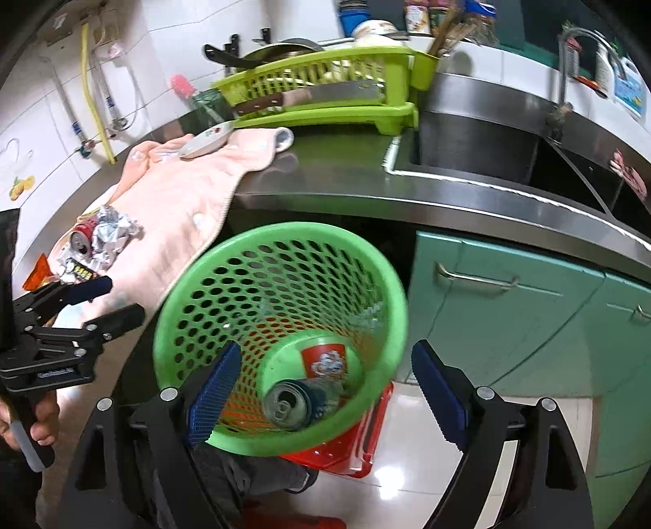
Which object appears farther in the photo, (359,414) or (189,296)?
(189,296)

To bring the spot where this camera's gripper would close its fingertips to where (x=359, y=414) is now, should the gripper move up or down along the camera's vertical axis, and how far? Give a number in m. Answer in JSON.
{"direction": "down", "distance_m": 0.064}

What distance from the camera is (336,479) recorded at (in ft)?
2.09

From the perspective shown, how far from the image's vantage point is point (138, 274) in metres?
0.27

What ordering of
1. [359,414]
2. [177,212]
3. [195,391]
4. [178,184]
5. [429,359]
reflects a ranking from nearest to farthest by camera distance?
1. [195,391]
2. [429,359]
3. [359,414]
4. [177,212]
5. [178,184]

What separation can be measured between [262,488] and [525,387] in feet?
2.51

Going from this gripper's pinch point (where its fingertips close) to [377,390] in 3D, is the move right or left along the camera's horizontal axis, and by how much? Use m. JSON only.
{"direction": "right", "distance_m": 0.039}

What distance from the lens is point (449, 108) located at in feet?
1.65

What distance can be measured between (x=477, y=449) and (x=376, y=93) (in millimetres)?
467

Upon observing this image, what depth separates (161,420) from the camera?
0.06 meters

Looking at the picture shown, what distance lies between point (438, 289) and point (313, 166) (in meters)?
0.27

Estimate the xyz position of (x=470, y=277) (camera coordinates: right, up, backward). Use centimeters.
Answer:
(20.7, -0.1, -31.2)

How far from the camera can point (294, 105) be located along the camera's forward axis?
0.40 m

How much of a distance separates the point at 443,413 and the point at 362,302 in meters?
0.25

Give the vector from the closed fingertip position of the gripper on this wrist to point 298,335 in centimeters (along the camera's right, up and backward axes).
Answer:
(-5.0, -7.3, -32.6)

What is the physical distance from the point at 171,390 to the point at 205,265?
0.26 metres

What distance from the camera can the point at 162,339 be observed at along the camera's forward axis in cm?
23.2

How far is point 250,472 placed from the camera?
0.28 meters

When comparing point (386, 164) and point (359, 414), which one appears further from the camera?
point (386, 164)

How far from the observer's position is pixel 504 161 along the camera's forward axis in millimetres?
320

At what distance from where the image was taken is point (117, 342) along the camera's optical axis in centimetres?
22.5

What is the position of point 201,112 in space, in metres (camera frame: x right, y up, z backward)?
(-0.384, 0.515, -0.587)

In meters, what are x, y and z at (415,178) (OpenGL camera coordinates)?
(0.119, 0.129, -0.294)

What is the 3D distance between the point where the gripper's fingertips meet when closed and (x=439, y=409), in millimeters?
68

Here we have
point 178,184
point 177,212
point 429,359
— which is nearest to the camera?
point 429,359

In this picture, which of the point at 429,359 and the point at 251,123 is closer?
the point at 429,359

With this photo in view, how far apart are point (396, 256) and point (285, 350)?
0.891 feet
